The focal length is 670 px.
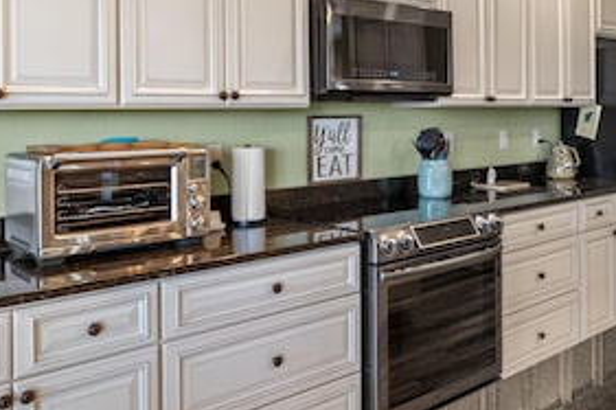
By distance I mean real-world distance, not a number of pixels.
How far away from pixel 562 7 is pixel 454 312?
209 centimetres

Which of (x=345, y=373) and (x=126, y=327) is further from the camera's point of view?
(x=345, y=373)

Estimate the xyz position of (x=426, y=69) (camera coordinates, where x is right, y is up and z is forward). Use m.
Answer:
(0.56, 0.64, 3.05)

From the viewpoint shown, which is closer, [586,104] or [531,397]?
[531,397]

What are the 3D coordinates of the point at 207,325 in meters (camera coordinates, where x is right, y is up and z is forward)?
(-0.30, -0.35, 2.14)

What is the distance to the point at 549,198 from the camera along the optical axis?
3.25m

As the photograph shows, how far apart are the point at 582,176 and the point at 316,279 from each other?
8.29 ft

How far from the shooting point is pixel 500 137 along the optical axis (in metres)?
3.94

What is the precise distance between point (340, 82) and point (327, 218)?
0.60 metres

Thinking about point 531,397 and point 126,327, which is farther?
point 126,327

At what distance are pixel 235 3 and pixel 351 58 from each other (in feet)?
1.84

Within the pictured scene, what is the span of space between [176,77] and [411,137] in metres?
1.51

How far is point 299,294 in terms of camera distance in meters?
2.34

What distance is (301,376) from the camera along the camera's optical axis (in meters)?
2.40

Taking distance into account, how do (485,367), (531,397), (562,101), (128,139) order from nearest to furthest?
1. (531,397)
2. (128,139)
3. (485,367)
4. (562,101)

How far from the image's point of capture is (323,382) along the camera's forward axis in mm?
2464

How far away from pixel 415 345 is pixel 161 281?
43.7 inches

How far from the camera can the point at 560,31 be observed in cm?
377

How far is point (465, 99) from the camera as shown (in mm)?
3308

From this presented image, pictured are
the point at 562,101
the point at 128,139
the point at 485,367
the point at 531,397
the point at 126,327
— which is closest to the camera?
the point at 531,397

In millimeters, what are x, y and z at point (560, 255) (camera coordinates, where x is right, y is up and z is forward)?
(1285, -253, 3338)

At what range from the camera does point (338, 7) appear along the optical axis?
2.71 meters

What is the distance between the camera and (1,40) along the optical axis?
2.03 m
